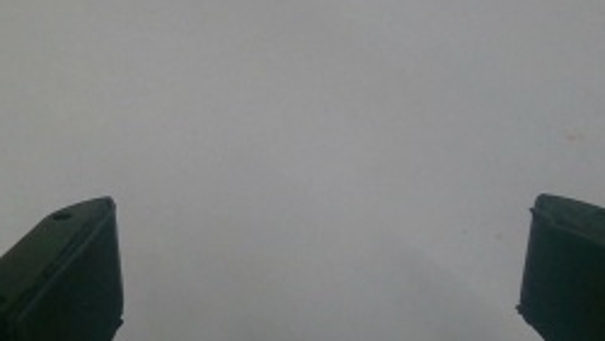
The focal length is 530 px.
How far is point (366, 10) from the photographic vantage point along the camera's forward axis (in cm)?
25.3

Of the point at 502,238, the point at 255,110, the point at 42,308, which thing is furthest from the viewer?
the point at 255,110

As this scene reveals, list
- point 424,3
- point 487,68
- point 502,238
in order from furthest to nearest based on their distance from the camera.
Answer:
point 424,3 → point 487,68 → point 502,238

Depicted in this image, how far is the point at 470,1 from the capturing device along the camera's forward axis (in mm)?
270

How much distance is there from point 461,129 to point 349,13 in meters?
0.081

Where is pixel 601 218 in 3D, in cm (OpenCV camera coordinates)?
(4.8, 0.8, 8.7)

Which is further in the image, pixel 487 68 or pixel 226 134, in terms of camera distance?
pixel 487 68

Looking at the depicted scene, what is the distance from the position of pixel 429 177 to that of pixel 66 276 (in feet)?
0.464

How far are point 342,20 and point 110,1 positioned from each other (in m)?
0.104

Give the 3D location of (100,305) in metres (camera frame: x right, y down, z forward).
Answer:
(-0.033, 0.022, 0.084)

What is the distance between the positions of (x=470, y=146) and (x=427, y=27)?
75mm

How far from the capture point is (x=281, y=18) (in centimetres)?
24.0

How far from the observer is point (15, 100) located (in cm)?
18.5

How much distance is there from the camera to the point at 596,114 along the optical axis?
226 mm

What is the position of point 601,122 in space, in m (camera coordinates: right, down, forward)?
(0.123, -0.020, 0.223)

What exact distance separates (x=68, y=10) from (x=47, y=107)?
0.059 m

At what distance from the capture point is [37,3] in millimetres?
222

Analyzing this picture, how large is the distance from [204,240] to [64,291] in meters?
0.089

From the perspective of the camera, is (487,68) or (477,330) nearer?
(477,330)

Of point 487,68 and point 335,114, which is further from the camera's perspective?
point 487,68

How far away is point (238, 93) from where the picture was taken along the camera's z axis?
0.204 m

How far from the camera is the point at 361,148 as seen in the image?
7.65 inches

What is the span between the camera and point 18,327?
0.196 feet
